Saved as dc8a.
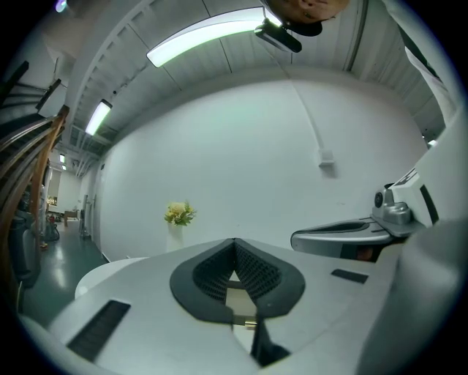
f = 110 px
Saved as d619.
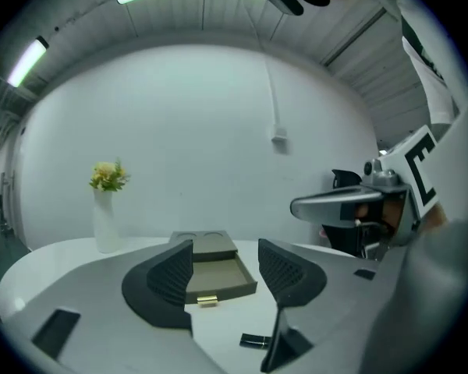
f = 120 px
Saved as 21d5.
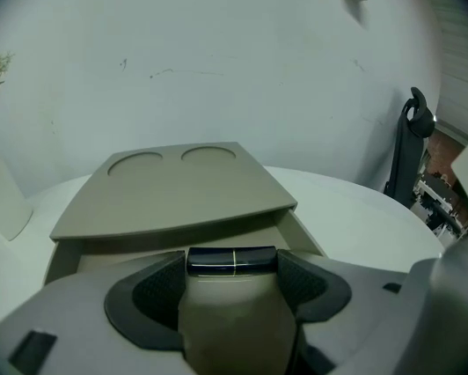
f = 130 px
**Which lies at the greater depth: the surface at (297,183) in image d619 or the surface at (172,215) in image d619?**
That's the surface at (297,183) in image d619.

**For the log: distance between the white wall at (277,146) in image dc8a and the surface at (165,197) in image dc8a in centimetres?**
Around 89.0 centimeters.

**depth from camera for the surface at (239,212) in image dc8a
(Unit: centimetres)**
The surface at (239,212) in image dc8a sits about 61.0 centimeters away.

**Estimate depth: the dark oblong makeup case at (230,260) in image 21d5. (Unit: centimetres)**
Somewhere near 8.5 centimeters.

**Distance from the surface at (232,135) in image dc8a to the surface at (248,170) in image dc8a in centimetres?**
~29.5 centimeters

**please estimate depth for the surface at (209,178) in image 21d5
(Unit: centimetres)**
Somewhere near 14.8 centimeters.

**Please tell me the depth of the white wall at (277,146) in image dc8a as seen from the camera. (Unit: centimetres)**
Looks like 62.7 centimeters.

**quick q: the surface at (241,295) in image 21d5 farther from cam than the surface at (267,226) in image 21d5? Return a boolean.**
False

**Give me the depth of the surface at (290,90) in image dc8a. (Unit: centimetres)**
About 69.1 centimeters from the camera.

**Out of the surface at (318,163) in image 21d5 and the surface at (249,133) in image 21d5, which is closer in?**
That would be the surface at (249,133) in image 21d5.

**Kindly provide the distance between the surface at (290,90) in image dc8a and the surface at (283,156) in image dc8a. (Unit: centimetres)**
It's about 66.4 centimeters.

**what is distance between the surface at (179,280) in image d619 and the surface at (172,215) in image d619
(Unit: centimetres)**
I'd say 52.8 centimeters.

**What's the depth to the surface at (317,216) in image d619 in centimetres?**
Somewhere near 12.0 centimeters.

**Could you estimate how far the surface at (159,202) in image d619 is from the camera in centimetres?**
It's 50.9 centimeters away.

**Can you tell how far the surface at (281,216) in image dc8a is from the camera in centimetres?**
Looks like 54.3 centimeters.

